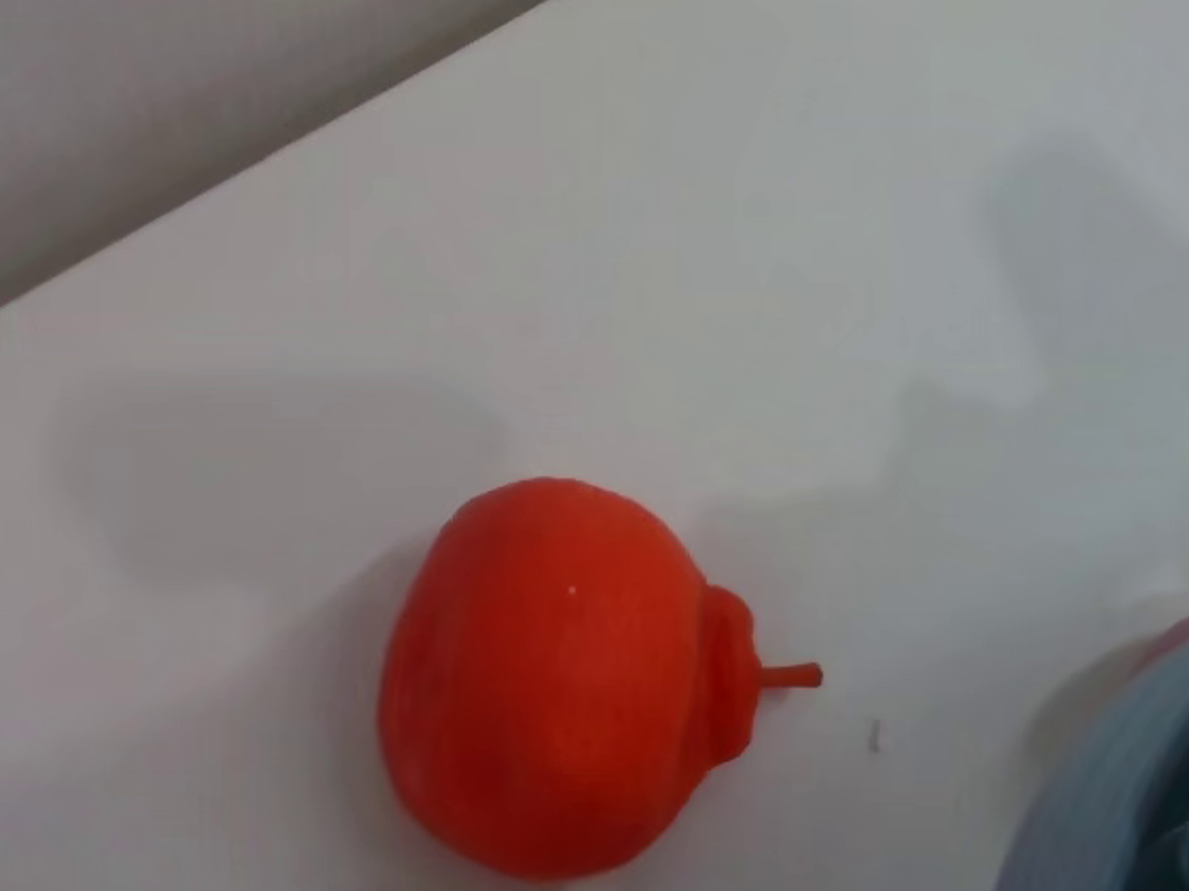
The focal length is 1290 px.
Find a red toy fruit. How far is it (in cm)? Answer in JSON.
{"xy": [561, 676], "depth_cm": 24.9}
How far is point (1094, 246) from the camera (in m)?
0.385
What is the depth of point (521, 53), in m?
0.380
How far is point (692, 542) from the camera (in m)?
0.329
